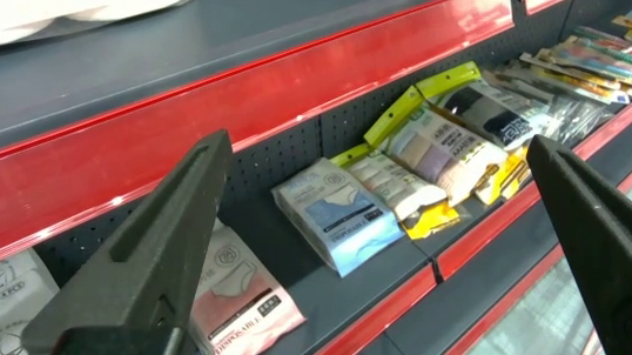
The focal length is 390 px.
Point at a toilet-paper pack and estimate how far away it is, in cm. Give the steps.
Location: (342, 216)
Edge pixels: (306, 238), (366, 188)
Size in the image = √((366 - 306)² + (238 - 188)²) = 78 px
Actual size ≈ 12.9 cm
Depth = focal length · actual size / size in the image = 390 · 12.9 / 78 = 64.5 cm
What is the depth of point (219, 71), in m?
0.20
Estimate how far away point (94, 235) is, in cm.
56.2
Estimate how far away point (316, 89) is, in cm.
22.9
